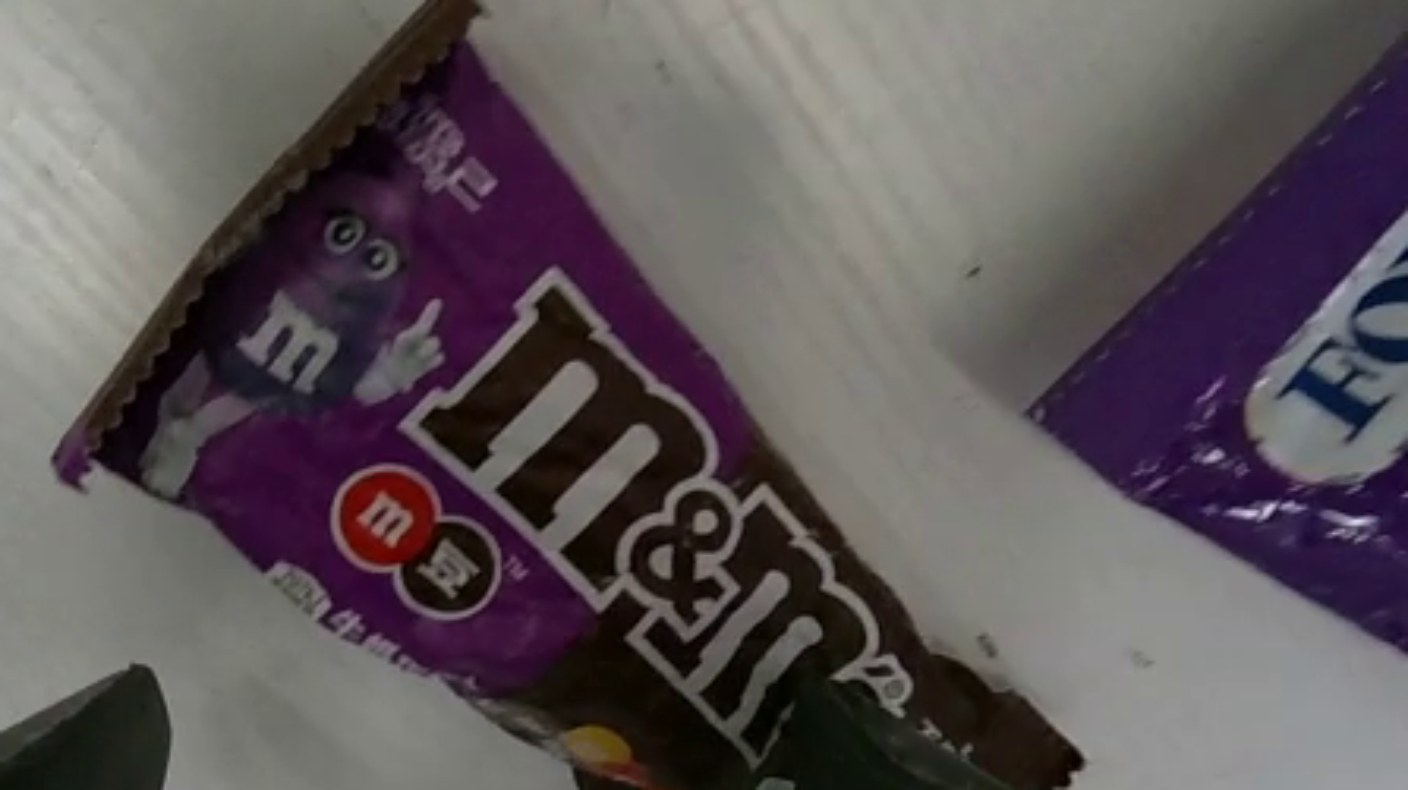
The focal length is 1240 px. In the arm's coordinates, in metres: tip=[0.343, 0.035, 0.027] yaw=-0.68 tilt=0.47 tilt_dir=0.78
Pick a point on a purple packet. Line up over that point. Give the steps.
Purple packet: pixel (1315, 398)
Where the gripper would land: (474, 703)
Offset right in the picture ≈ 0.087 m
Offset up in the picture ≈ 0.041 m
Picture right, in the arm's axes = (cos(yaw), sin(yaw)) = (cos(-0.68), sin(-0.68)) = (0.778, -0.629)
Picture up, in the arm's axes = (-sin(yaw), cos(yaw)) = (0.629, 0.778)
Move = offset right × picture right + offset up × picture up = 0.087 × (0.778, -0.629) + 0.041 × (0.629, 0.778) = (0.093, -0.023) m
Goal = tip + move = (0.343, 0.035) + (0.093, -0.023) = (0.436, 0.012) m
Length of the move = √(0.093² + (-0.023)²) = 0.096 m
Lined up before the move (within 0.02 m)? 0.096 ≥ 0.02, so no
